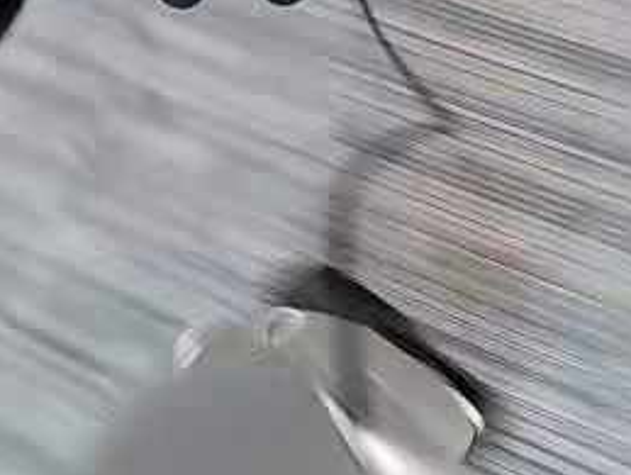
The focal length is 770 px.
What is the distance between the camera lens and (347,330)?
568mm

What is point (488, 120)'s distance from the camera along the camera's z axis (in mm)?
593

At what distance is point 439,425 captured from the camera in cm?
56.0

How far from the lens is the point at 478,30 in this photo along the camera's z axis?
1.975 ft
